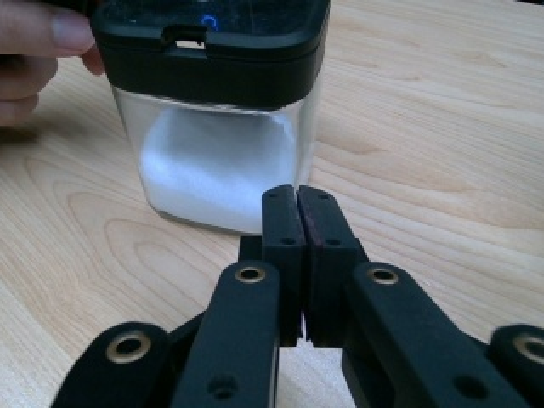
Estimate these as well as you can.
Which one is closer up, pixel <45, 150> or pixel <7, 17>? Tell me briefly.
I'd say pixel <7, 17>.
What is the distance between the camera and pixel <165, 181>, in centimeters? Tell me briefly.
Approximately 14.9 centimeters.
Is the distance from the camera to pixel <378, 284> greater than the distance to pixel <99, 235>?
no
